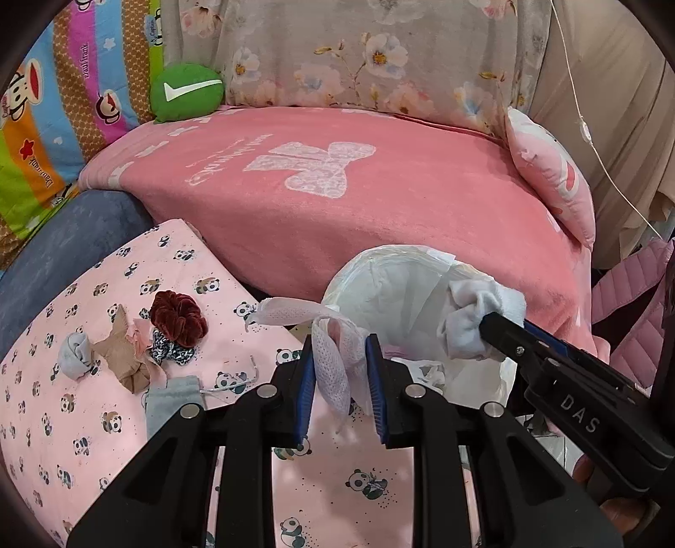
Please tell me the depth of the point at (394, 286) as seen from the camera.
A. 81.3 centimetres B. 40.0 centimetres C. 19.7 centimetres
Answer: B.
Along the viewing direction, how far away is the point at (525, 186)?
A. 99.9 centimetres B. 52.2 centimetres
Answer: B.
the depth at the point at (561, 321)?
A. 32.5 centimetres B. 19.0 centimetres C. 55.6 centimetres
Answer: A.
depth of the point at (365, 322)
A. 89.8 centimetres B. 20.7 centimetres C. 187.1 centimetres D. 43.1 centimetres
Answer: D.
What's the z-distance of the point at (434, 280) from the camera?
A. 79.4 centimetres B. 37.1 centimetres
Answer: B.
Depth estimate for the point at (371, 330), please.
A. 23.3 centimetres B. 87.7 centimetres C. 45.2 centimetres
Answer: C.
